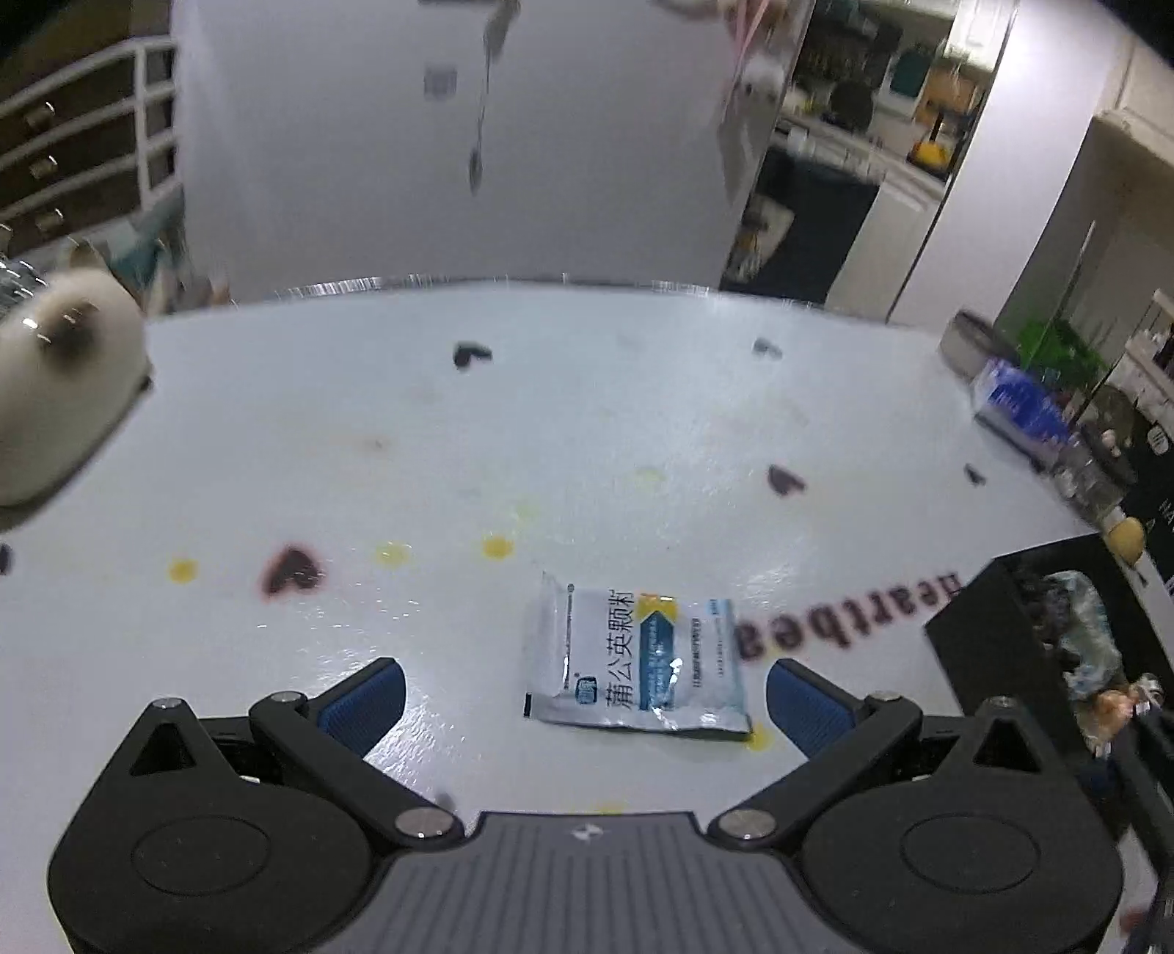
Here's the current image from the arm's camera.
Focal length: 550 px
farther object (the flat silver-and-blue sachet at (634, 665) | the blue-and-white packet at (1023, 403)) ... the blue-and-white packet
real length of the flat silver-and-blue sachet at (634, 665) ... 0.096 m
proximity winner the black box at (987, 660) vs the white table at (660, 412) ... the black box
